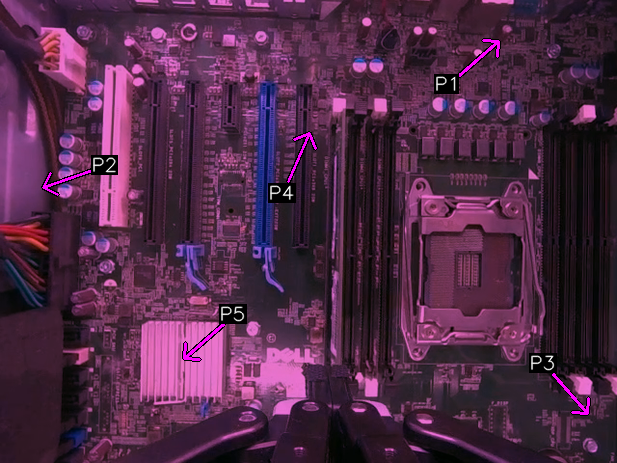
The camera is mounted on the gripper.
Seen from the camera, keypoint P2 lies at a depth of twenty-one centimetres.
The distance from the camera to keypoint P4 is twenty-one centimetres.
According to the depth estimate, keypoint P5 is twenty centimetres from the camera.
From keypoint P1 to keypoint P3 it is twenty-two centimetres.
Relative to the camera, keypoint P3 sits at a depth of twenty-two centimetres.
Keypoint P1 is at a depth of twenty-two centimetres.
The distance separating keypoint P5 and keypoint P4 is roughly fourteen centimetres.
